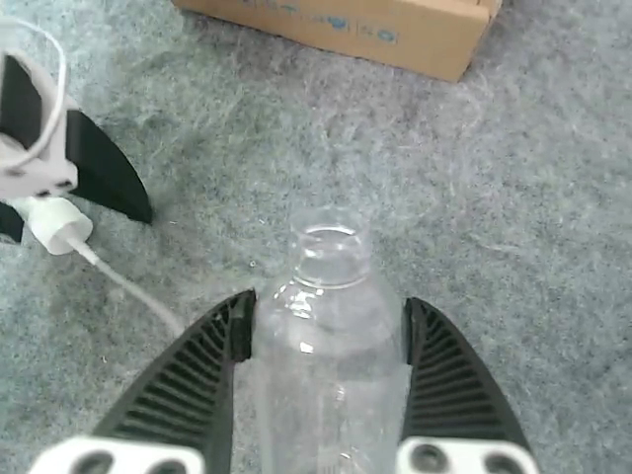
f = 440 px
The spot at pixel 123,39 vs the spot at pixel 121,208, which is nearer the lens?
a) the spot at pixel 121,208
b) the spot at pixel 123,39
a)
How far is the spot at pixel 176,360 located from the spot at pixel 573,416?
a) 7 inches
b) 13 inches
a)
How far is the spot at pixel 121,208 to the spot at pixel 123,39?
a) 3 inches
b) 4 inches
b)
